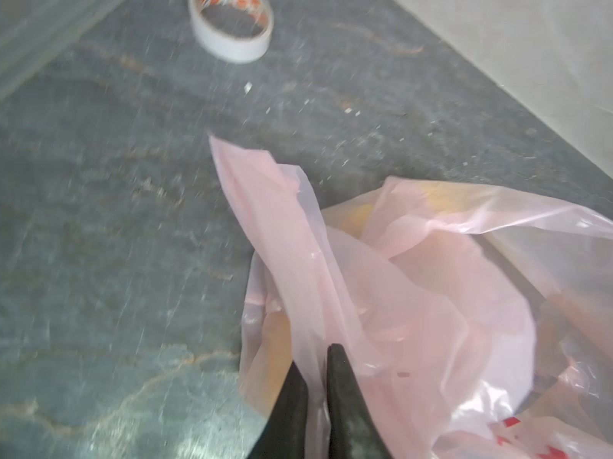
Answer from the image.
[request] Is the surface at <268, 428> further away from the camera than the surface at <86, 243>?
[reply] No
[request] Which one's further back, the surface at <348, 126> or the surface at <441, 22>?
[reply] surface at <441, 22>
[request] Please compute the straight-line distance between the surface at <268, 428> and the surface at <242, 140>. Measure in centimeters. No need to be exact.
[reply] 26
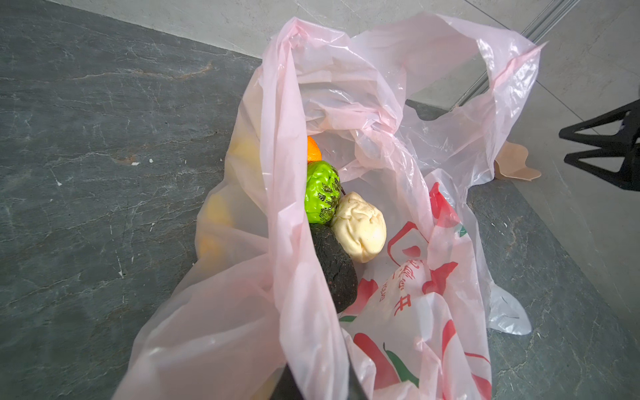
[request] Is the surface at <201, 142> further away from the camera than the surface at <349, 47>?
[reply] Yes
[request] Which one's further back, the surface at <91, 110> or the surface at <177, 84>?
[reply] surface at <177, 84>
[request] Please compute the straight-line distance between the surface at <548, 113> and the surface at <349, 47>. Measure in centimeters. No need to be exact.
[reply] 75
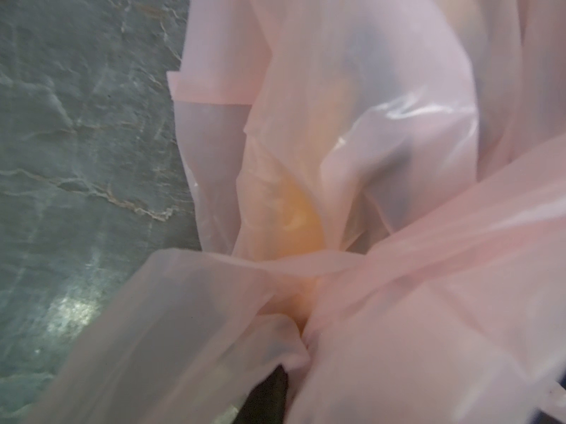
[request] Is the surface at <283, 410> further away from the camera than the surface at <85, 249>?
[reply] No
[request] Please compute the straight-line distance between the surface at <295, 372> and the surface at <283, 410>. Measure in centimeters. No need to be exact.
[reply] 1
